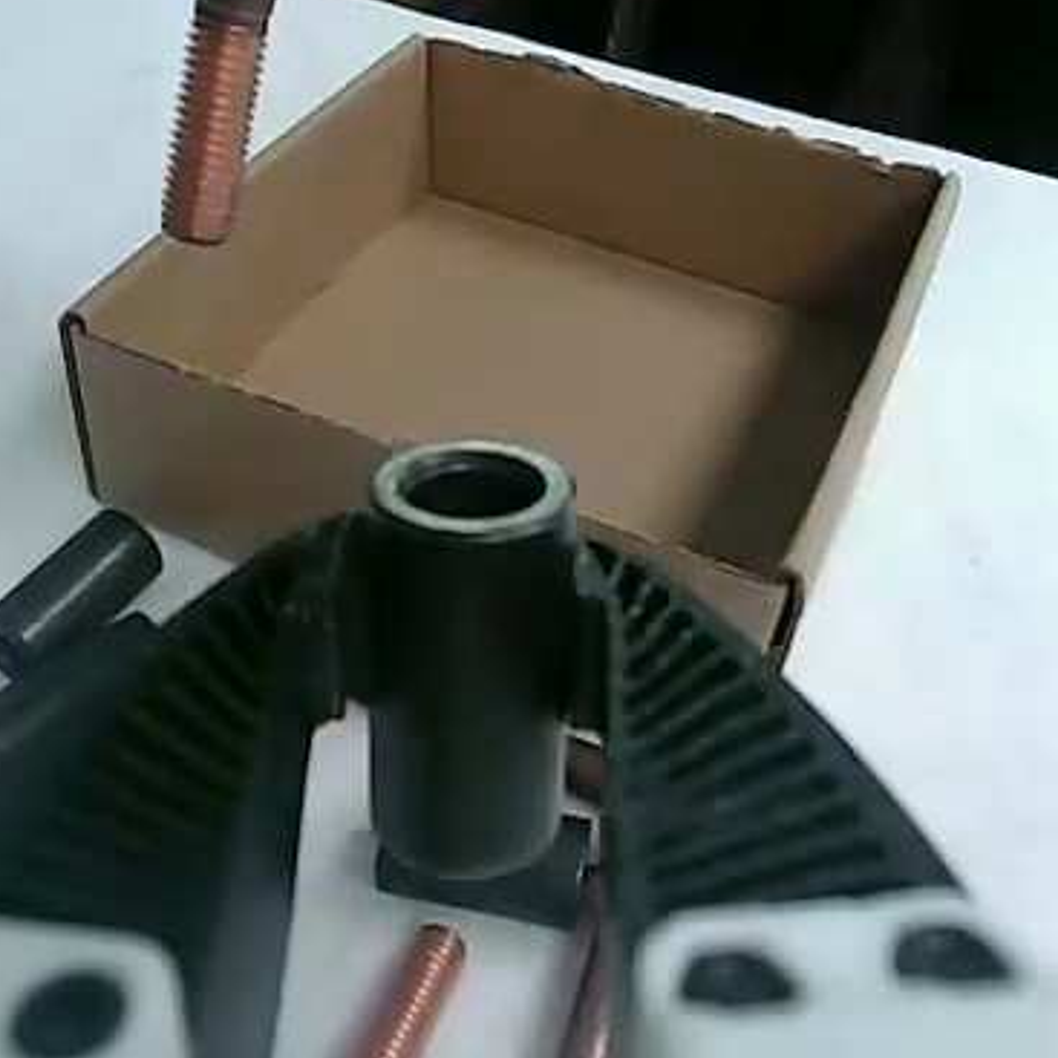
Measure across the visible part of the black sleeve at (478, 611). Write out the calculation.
True size ≈ 4.3 cm
Endpoints: (471, 878), (484, 443)
Size in pixels = √((484 - 471)² + (878 - 443)²) = 435 px
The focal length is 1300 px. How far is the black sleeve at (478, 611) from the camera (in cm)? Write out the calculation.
Depth = focal length × true size / size in pixels = 1300 × 4.3 / 435 = 12.9 cm
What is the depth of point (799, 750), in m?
0.096
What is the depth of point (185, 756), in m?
0.095
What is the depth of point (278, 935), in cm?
9.9
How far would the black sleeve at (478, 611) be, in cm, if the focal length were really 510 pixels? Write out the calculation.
Depth = focal length × true size / size in pixels = 510 × 4.3 / 435 = 5.0 cm
